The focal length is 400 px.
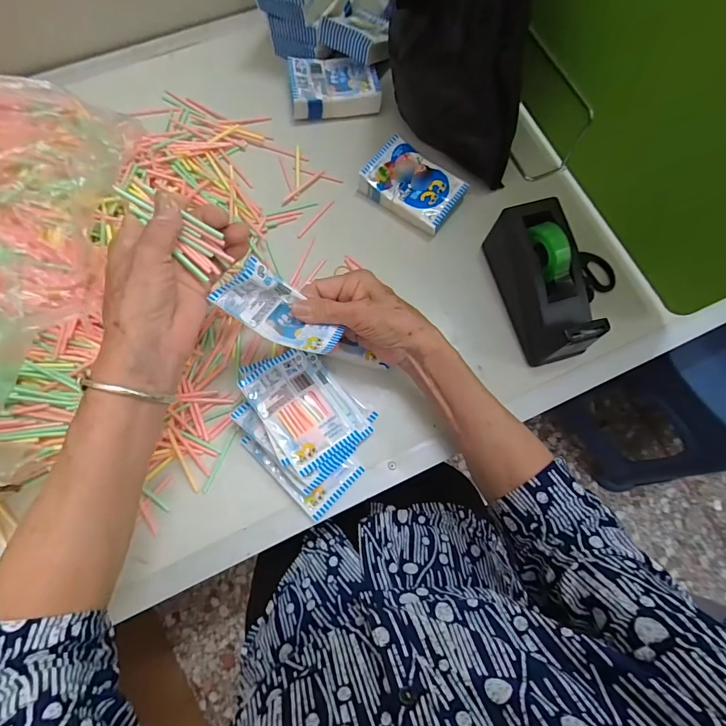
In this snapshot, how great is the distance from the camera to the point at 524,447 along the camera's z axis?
0.339 meters

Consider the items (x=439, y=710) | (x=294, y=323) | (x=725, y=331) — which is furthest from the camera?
(x=725, y=331)

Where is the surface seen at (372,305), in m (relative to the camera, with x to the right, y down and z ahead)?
(0.008, -0.048, 0.334)

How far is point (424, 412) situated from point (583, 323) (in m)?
0.167

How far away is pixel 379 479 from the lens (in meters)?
0.384

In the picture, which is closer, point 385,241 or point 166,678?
point 385,241

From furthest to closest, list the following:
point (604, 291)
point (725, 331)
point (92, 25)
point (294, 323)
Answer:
point (725, 331) > point (92, 25) > point (604, 291) > point (294, 323)

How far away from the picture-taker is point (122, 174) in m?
0.418

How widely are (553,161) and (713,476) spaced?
1.080 metres

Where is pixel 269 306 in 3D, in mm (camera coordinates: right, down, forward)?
(-77, -46, 328)

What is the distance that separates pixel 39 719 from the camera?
206 millimetres

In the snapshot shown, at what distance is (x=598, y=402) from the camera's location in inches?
44.35

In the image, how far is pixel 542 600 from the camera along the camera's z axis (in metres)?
0.337

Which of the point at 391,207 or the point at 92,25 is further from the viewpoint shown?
the point at 92,25

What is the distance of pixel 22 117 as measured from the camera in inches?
15.40

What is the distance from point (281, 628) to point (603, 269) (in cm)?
49.9

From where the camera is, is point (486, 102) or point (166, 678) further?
point (166, 678)

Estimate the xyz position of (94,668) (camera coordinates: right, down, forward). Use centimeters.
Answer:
(-16.8, 19.2, 25.0)

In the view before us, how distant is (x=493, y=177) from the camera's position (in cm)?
45.2

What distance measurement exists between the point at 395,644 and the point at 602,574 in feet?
0.492

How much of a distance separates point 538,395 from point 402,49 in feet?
1.217

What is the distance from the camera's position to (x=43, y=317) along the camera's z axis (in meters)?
0.365

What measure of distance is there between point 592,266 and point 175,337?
43.2 centimetres
